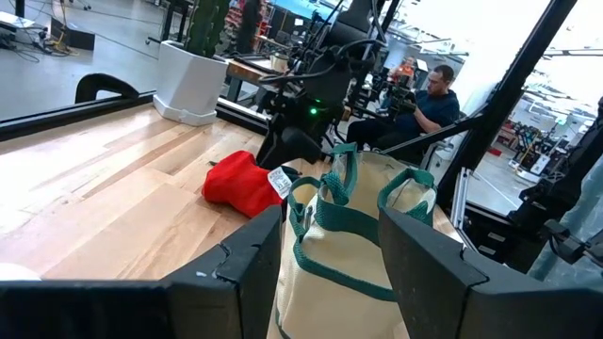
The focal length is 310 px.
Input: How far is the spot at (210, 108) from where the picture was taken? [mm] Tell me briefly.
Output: The spot at (210, 108) has a depth from the camera of 671 mm.
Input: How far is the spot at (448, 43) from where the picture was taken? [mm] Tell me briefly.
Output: The spot at (448, 43) has a depth from the camera of 3597 mm.
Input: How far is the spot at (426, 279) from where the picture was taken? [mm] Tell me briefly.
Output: The spot at (426, 279) has a depth from the camera of 73 mm.
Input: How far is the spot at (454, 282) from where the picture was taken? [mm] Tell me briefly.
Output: The spot at (454, 282) has a depth from the camera of 61 mm.
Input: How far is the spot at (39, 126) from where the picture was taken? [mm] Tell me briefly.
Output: The spot at (39, 126) has a depth from the camera of 413 mm.
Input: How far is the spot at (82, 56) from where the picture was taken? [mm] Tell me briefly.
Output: The spot at (82, 56) has a depth from the camera of 3408 mm.
